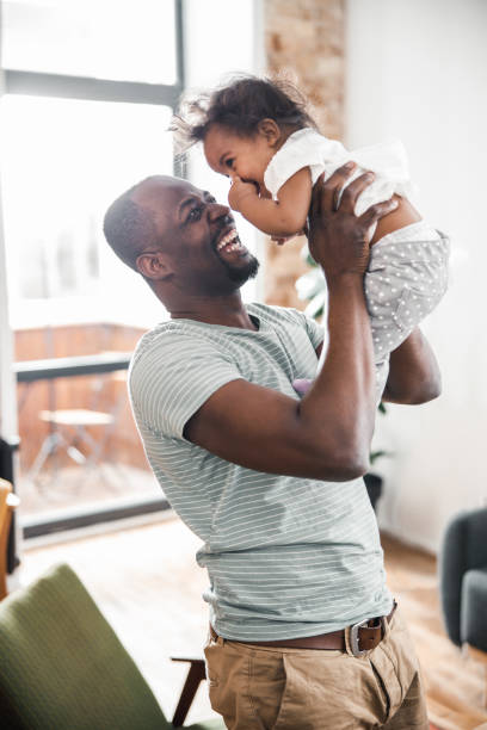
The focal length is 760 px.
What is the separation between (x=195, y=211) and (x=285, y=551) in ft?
1.82

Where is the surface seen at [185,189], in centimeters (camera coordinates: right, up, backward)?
(-10, 29, -125)

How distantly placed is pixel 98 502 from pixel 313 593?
363 centimetres

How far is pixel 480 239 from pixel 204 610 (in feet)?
6.94

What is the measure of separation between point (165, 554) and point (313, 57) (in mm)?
2837

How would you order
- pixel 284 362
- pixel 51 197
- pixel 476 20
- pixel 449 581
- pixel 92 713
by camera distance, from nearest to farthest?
pixel 284 362 < pixel 92 713 < pixel 449 581 < pixel 476 20 < pixel 51 197

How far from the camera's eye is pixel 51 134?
411 centimetres

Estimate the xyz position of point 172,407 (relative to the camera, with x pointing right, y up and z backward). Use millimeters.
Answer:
(-95, -57, -1015)

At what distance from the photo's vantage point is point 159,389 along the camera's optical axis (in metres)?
1.03

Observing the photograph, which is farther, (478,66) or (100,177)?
(100,177)

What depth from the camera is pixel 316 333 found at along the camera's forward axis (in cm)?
132

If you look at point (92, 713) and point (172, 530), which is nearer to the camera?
point (92, 713)

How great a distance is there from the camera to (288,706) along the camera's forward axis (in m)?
1.05

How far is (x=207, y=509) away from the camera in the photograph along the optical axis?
108 cm

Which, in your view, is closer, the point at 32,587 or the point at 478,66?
the point at 32,587

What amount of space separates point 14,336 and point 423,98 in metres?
2.70

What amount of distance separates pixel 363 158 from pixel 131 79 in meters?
3.61

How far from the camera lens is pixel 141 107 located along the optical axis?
4445mm

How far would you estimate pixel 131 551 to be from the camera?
3980mm

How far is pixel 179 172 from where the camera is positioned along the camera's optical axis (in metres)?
1.67

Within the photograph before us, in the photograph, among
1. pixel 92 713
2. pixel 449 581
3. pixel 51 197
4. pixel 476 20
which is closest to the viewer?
pixel 92 713

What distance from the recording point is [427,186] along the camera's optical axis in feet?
12.6

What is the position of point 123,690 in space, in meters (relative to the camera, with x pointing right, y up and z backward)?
(-0.24, -0.65, -1.53)
